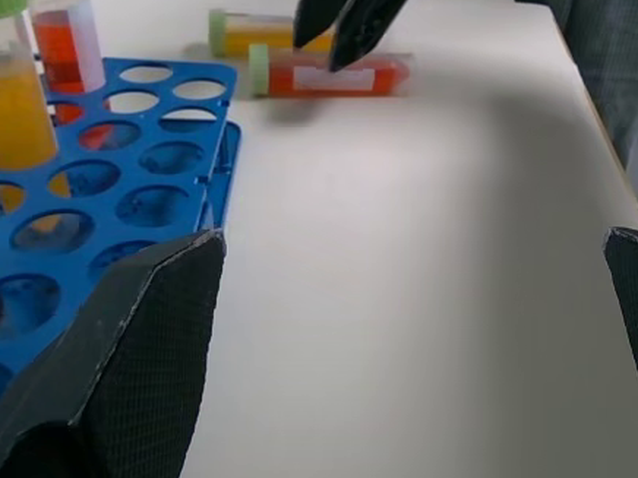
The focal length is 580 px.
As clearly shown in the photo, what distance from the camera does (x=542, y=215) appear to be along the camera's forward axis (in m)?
0.31

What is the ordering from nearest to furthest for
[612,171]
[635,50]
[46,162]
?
[46,162] → [612,171] → [635,50]

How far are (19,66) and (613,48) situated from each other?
2.307 ft

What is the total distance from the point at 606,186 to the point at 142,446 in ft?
1.08

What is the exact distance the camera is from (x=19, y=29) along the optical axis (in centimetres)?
21.9

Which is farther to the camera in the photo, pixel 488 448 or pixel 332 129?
pixel 332 129

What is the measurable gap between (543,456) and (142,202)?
0.589ft

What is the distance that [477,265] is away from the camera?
276 millimetres

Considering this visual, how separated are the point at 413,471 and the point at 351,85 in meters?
0.27

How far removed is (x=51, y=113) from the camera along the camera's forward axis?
0.978 feet

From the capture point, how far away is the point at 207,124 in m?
0.29

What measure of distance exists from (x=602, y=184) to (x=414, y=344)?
179mm

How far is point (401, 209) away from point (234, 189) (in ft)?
0.30

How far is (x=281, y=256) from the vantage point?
0.907 feet

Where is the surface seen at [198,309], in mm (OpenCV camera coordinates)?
(-18, 11, 90)

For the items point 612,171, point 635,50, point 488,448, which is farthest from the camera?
point 635,50

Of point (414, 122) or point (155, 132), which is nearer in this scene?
point (155, 132)

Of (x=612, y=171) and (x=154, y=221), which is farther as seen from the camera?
(x=612, y=171)

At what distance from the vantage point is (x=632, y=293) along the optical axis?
0.09m

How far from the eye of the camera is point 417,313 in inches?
9.87

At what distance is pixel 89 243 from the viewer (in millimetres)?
213

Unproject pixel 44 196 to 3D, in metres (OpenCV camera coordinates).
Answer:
(-0.107, -0.017, 0.233)

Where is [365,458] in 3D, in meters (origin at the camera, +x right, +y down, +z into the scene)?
(0.016, 0.075, 0.201)
